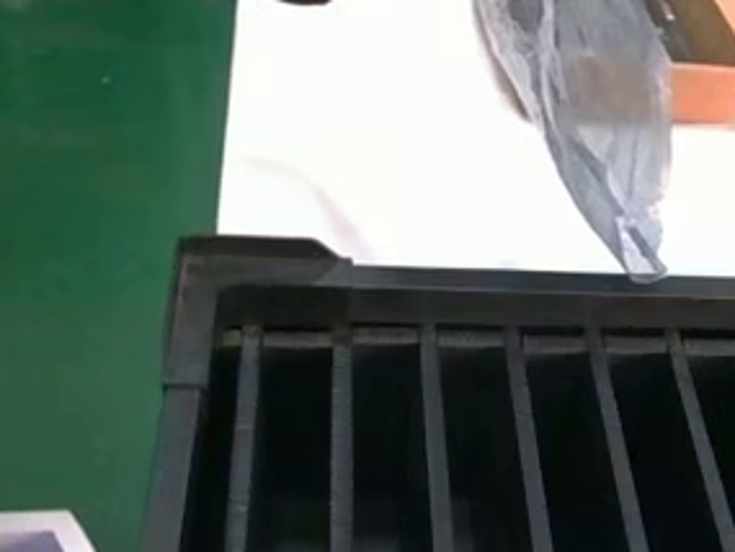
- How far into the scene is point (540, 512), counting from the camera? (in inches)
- approximately 15.8 inches
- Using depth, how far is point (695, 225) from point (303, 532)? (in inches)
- approximately 15.3 inches
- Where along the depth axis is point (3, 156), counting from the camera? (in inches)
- approximately 71.6 inches
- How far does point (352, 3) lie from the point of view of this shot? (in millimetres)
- approximately 909 millimetres
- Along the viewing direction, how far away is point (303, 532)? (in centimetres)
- approximately 50.2 centimetres
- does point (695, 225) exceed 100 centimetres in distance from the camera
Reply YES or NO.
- NO
